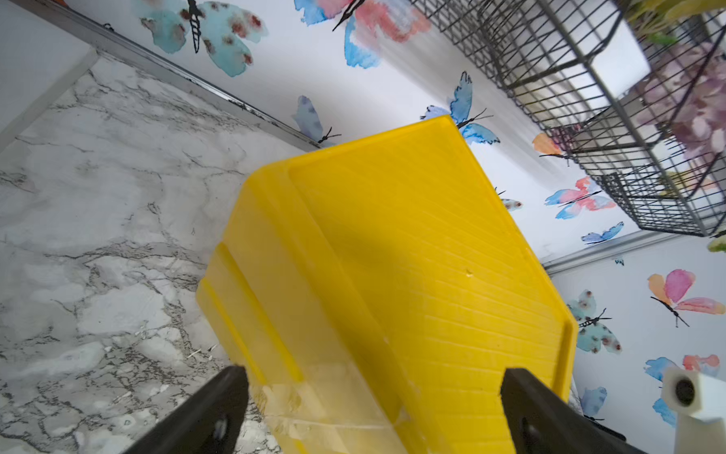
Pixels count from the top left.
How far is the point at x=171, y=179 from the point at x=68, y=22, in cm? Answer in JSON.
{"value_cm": 20.5}

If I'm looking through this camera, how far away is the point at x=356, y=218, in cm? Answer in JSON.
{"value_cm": 12.9}

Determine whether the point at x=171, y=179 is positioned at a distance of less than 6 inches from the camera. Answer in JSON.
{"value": false}

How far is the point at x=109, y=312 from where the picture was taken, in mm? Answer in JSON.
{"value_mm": 239}

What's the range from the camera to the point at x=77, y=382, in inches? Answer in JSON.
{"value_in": 8.5}

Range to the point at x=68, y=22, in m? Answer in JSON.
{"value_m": 0.318}

